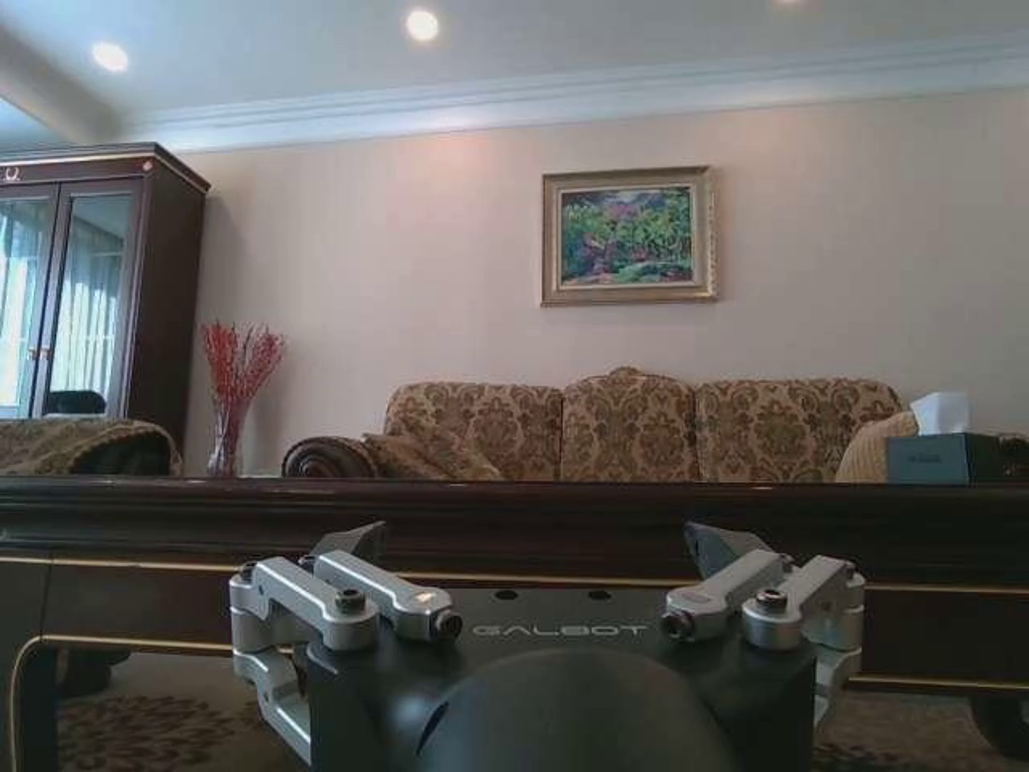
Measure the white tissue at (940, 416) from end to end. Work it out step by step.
Physical size ≈ 6.8 cm
Opposite edges: (939, 392), (941, 433)
Size in the image = sqrt((941 - 939)^2 + (433 - 392)^2) = 41 px
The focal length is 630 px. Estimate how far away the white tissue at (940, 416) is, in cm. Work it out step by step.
Depth = focal length * physical size / size in the image = 630 * 6.8 / 41 = 104.5 cm
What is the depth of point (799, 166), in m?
2.84
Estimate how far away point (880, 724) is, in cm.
134.7
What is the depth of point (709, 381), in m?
2.76
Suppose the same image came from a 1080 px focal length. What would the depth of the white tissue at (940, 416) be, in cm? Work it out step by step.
Depth = focal length * physical size / size in the image = 1080 * 6.8 / 41 = 179.1 cm
